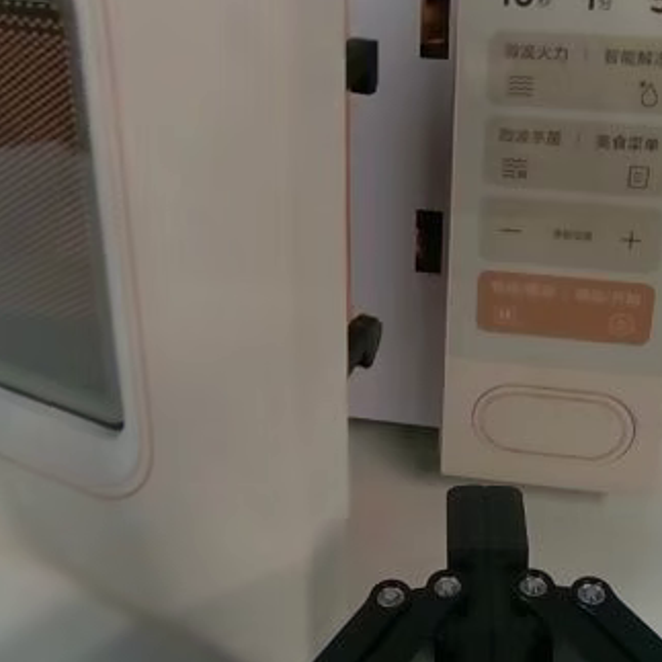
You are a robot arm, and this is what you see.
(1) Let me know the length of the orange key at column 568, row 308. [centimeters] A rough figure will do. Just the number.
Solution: 6
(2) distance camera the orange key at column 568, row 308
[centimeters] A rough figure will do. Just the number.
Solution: 27
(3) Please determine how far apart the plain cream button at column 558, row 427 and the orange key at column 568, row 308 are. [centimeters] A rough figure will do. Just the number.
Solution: 5
